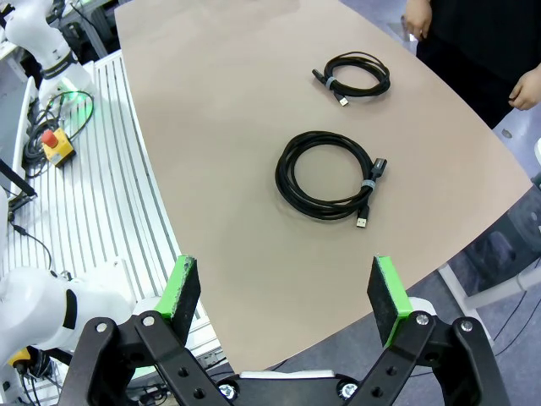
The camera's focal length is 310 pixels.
depth from camera for pixel (243, 367)
A: 19cm B: 11cm C: 35cm
C
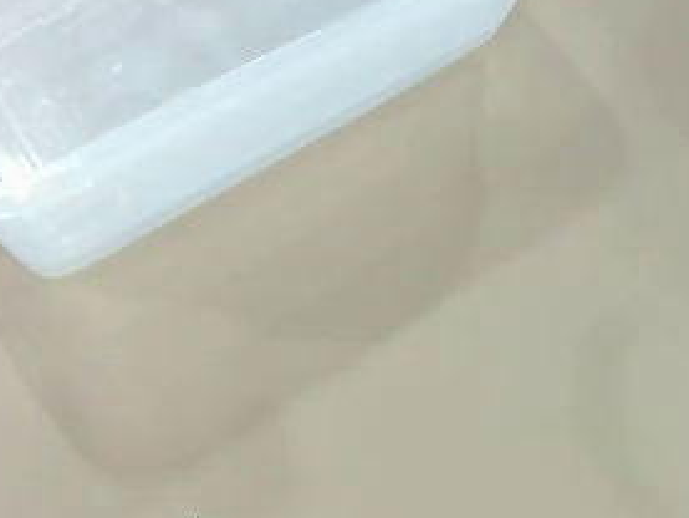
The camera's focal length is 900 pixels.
depth from camera for pixel (416, 260)
A: 163cm B: 45cm C: 309cm D: 85cm
B
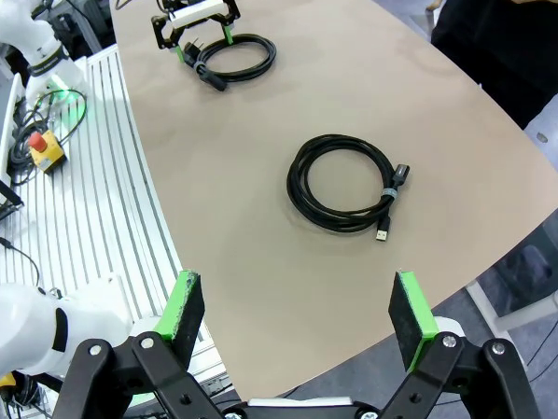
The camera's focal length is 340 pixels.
depth from camera for pixel (369, 284)
A: 18cm B: 39cm C: 4cm D: 8cm
B
